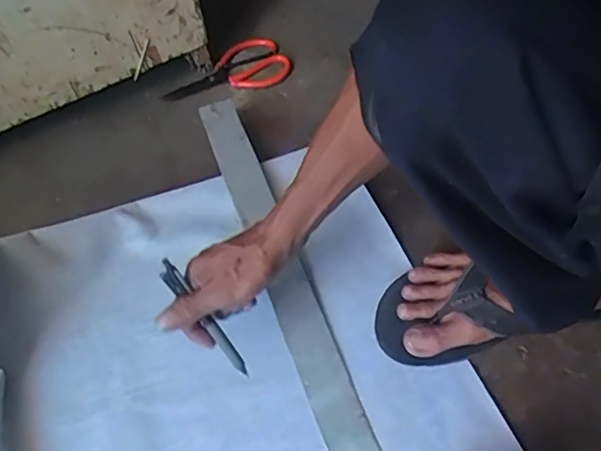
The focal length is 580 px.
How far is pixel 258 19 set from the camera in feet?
3.08

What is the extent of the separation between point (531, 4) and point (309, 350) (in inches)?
16.88

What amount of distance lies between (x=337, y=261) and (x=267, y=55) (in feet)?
1.30

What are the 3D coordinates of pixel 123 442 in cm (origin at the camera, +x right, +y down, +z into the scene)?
(-17.3, 21.1, 56.3)

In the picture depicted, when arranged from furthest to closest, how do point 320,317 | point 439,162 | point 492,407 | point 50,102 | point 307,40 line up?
1. point 307,40
2. point 50,102
3. point 320,317
4. point 492,407
5. point 439,162

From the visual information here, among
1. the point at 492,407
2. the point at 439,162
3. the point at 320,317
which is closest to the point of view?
the point at 439,162

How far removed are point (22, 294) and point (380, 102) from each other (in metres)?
0.45

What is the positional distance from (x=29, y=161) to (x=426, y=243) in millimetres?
525

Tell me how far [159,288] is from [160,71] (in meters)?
0.34

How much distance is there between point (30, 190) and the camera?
0.76 metres

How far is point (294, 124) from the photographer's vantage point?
0.80 meters

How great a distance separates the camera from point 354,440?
55.6 centimetres

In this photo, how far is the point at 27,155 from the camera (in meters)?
0.77

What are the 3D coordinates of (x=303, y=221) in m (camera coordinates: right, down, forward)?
(0.003, -0.003, 0.518)

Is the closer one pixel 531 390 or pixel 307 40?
pixel 531 390

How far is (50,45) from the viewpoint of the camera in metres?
0.71

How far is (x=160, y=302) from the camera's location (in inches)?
25.95

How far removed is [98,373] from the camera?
0.60 m

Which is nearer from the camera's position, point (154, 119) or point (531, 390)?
point (531, 390)

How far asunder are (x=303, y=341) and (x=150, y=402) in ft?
0.55

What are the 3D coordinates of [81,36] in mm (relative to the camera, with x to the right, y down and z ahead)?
(-276, -238, 731)

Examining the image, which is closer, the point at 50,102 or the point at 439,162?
the point at 439,162

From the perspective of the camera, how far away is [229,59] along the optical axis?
35.09 inches
